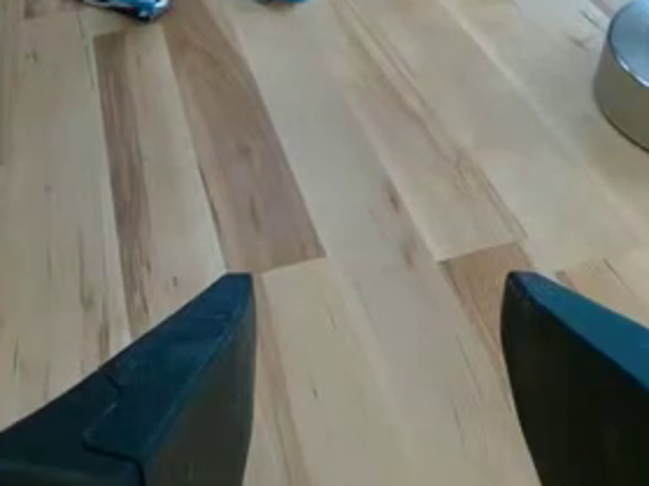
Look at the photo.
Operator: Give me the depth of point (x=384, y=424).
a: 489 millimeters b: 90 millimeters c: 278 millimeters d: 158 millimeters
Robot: c
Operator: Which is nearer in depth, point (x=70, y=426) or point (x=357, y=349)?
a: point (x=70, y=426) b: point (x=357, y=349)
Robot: a
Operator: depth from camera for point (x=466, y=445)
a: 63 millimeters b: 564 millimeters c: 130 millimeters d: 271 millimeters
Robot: d
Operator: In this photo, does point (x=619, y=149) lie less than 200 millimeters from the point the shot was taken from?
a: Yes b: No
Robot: b
